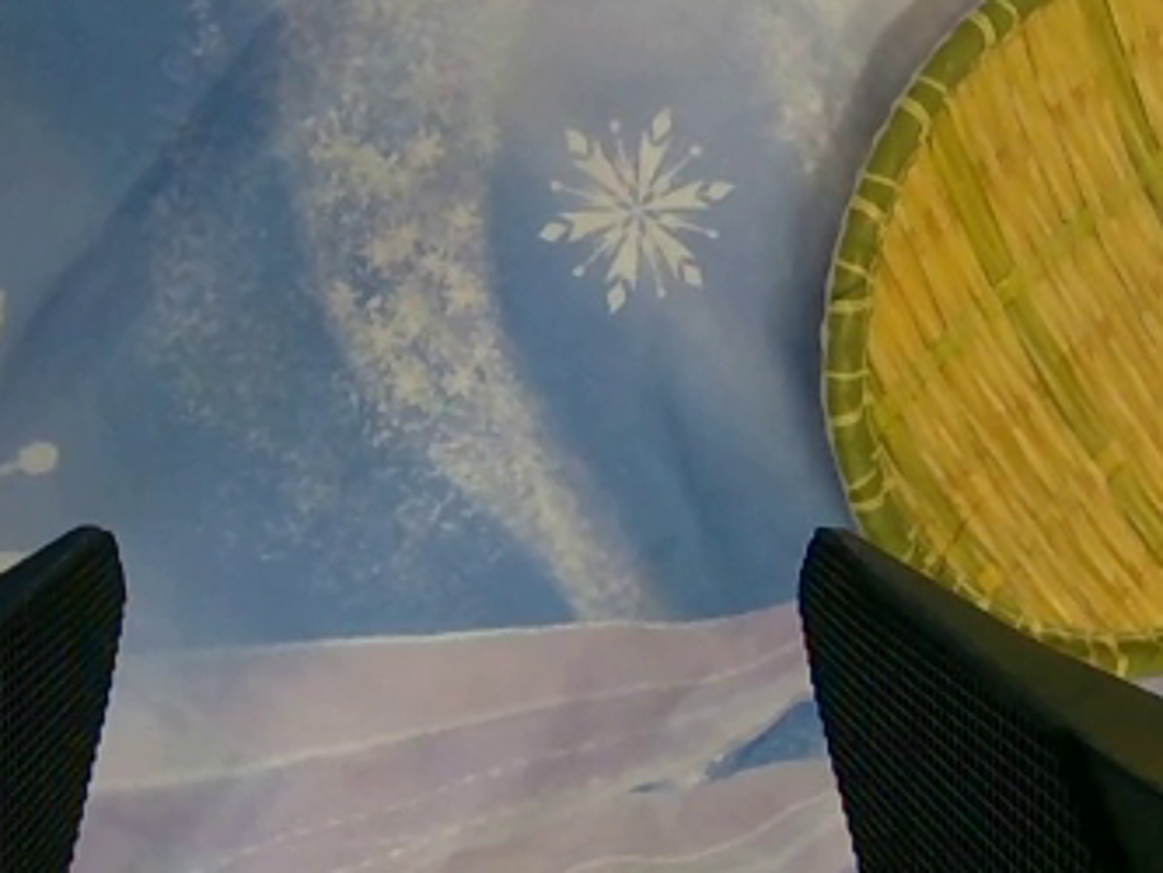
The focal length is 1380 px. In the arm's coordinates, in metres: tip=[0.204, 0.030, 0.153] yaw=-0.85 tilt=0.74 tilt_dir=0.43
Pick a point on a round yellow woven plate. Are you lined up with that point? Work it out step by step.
Round yellow woven plate: pixel (1157, 267)
Where the gripper would land if lowered straight down: (289, 370)
Error right in the picture: about 0.204 m
Error up in the picture: about 0.019 m
Picture right, in the arm's axes = (cos(yaw), sin(yaw)) = (cos(-0.85), sin(-0.85)) = (0.660, -0.751)
Picture up, in the arm's axes = (-sin(yaw), cos(yaw)) = (0.751, 0.660)
Move = error right * picture right + error up * picture up = 0.204 * (0.660, -0.751) + 0.019 * (0.751, 0.660) = (0.149, -0.141) m
New position = tip + move = (0.204, 0.030) + (0.149, -0.141) = (0.353, -0.111) m
Length of the move = sqrt(0.149^2 + (-0.141)^2) = 0.205 m
Lined up (within 0.02 m)? 0.205 >= 0.02, so no
